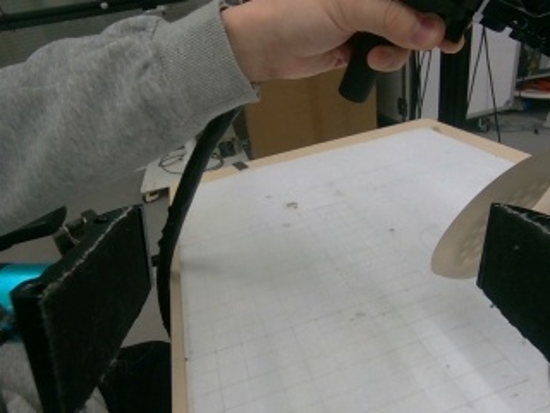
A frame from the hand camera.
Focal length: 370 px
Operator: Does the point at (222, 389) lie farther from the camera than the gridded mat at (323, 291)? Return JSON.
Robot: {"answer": false}
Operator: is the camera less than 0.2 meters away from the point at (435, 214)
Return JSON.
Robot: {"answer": false}
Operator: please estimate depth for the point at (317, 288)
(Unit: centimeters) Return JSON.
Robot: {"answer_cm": 38.4}
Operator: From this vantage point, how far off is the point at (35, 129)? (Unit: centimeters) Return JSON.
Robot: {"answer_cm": 24.9}
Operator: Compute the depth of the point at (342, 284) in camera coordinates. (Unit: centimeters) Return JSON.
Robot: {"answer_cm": 38.1}
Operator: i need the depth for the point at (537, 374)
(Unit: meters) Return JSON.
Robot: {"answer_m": 0.265}
